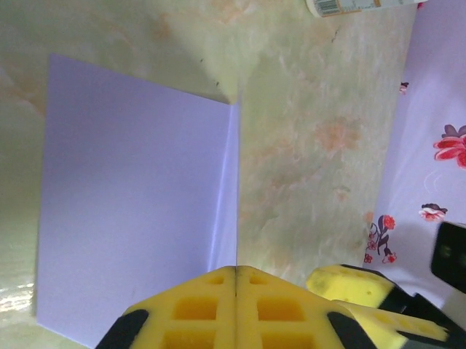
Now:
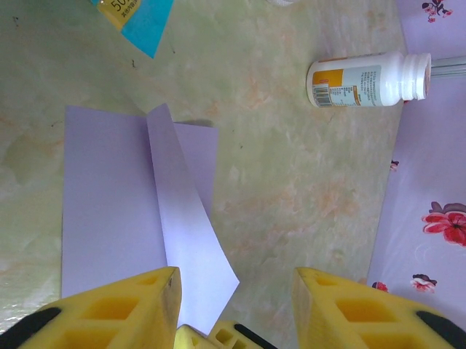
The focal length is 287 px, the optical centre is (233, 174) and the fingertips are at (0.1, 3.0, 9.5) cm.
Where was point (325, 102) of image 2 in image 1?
[331, 8]
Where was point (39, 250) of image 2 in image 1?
out of view
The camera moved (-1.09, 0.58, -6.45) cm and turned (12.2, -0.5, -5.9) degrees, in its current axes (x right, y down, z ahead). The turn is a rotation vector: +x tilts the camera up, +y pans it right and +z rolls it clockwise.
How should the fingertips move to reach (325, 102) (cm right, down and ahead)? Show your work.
Same point in image 1: (331, 8)
Lens distortion: small
Without the rotation = (331, 8) rotated by (-12.2, 0.5, 5.9) degrees = (337, 91)
Disparity in x = 337 − 325 = 12 px
Pixels from centre = 337 − 233 = 104 px
Depth = (focal length × move right − pixels from centre × move ahead) / disparity = (287 × (-1.09) − 104 × (-6.45)) / 12 = (-312.83 − (-670.8)) / 12 = 357.97 / 12 = 29.8 cm
Right of the camera = (x − centre x) × depth / focal length = (325 − 233) × 29.8 / 287 = 9.6 cm
Down from the camera = (y − centre y) × depth / focal length = (102 − 174) × 29.8 / 287 = -7.5 cm
Offset = (right, down, depth) − fingertips = (9.6, -7.5, 29.8) − (0.1, 3.0, 9.5) = (9.5, -10.5, 20.3) cm
Would the fingertips close on that exact spot? no
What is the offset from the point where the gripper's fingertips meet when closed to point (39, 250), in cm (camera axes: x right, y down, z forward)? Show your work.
Same point in image 1: out of view, so can't triangulate
Depth ≈ 13.3 cm
Right of the camera = (x − centre x) × depth / focal length = (39 − 233) × 13.3 / 287 = -9.0 cm
Down from the camera = (y − centre y) × depth / focal length = (250 − 174) × 13.3 / 287 = 3.5 cm
Offset = (right, down, depth) − fingertips = (-9.0, 3.5, 13.3) − (0.1, 3.0, 9.5) = (-9.1, 0.5, 3.8) cm
Would the fingertips close on that exact spot? no
